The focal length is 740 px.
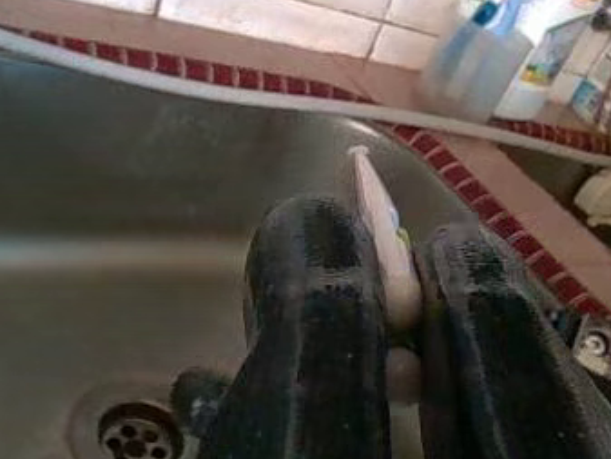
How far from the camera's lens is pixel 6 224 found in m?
0.476

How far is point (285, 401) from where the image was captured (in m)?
0.064

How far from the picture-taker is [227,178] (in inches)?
21.08

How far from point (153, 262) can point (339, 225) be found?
459 mm

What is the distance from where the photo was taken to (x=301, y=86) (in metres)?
0.535

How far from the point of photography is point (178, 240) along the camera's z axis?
549mm

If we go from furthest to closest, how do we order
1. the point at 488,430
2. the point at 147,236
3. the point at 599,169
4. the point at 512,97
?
the point at 599,169 → the point at 512,97 → the point at 147,236 → the point at 488,430

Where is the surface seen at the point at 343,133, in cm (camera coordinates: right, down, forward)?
(2.9, -7.1, 53.8)

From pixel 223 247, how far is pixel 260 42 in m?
0.161

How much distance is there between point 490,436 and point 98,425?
1.331 ft

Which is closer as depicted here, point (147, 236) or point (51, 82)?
point (51, 82)

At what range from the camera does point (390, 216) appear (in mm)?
108

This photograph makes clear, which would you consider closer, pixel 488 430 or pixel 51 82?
pixel 488 430

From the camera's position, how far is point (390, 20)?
62.9cm

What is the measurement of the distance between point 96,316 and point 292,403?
1.480 ft

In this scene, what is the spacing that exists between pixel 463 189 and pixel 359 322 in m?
0.447

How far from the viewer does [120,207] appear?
0.511 meters

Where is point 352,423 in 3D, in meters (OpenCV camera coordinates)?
(0.004, 0.016, 0.062)

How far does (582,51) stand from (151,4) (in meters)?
0.456

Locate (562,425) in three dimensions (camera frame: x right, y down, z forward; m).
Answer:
(0.022, 0.017, 0.062)

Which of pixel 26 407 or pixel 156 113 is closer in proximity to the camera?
pixel 26 407

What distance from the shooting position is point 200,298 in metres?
0.542

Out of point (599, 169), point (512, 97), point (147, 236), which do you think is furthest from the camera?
point (599, 169)
